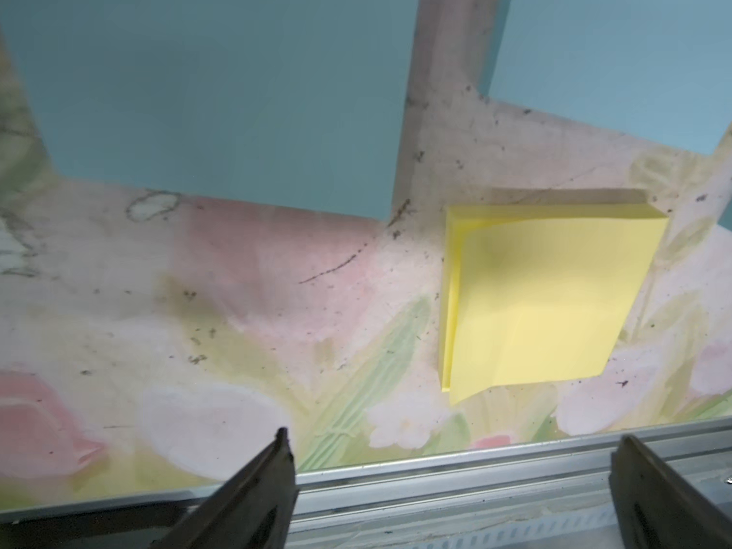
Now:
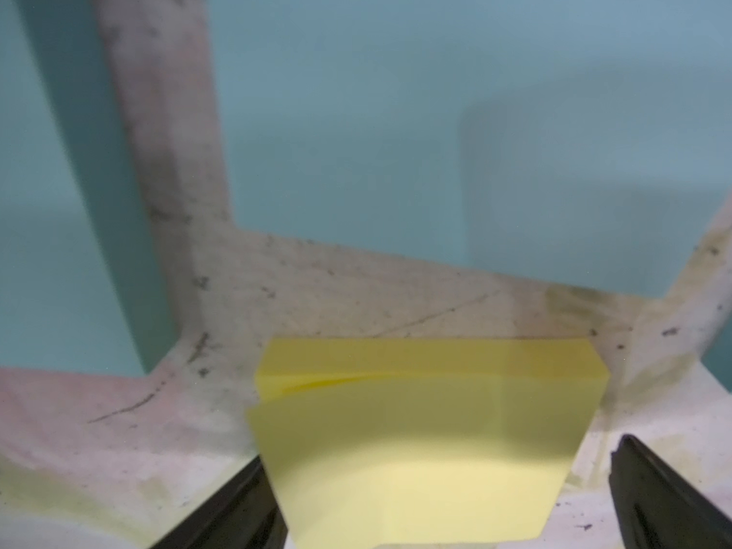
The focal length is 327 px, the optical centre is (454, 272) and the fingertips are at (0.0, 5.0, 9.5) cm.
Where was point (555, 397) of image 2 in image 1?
[635, 237]
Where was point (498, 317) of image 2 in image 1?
[598, 185]
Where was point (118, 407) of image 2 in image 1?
[326, 268]
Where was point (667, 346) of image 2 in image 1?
[698, 210]
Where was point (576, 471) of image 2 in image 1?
[626, 326]
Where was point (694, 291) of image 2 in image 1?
[718, 166]
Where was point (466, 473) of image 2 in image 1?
[565, 310]
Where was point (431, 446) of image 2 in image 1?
[548, 283]
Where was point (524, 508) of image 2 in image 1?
[594, 348]
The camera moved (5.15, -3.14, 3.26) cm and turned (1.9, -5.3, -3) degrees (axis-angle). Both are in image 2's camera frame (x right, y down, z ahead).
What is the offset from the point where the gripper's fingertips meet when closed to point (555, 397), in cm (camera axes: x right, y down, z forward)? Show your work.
In image 1: (635, 237)
Lens distortion: small, but non-square pixels can throw off triangulation
Depth ≈ 7.6 cm
Right of the camera ≈ 2.4 cm
Down from the camera ≈ 2.7 cm
Offset = (right, down, depth) − fingertips = (2.4, 2.7, 7.6) − (0.0, 5.0, 9.5) = (2.4, -2.3, -1.9) cm
Between the fingers? no
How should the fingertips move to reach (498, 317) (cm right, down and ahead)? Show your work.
In image 1: (598, 185)
Lens distortion: small
Without the rotation = (598, 185) rotated by (-1.9, 5.3, 3) degrees = (639, 201)
Disparity in x = 639 − 498 = 141 px
Pixels from centre = 639 − 454 = 185 px
Depth = (focal length × move right − pixels from centre × move ahead) ÷ disparity = (327 × 5.15 − 185 × 3.26) ÷ 141 = (1684.05 − 603.1) ÷ 141 = 1080.95 ÷ 141 = 7.7 cm
Right of the camera = (x − centre x) × depth ÷ focal length = (498 − 454) × 7.7 ÷ 327 = 1.0 cm
Down from the camera = (y − centre y) × depth ÷ focal length = (317 − 272) × 7.7 ÷ 327 = 1.1 cm
Offset = (right, down, depth) − fingertips = (1.0, 1.1, 7.7) − (0.0, 5.0, 9.5) = (1.0, -3.9, -1.8) cm
Between the fingers? no
